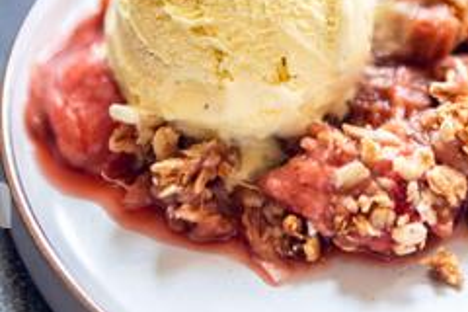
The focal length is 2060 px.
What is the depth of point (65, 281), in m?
0.401
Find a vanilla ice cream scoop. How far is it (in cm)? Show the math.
Position in the image: (238, 22)
Edge pixels: (110, 8), (369, 36)
Span in pixels = √((369 - 110)² + (36 - 8)²) = 261 px
True span ≈ 5.2 cm
Distance from the camera = focal length × true span / span in pixels = 2060 × 5.2 / 261 = 41.0 cm
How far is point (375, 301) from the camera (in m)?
0.401
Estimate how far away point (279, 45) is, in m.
0.411
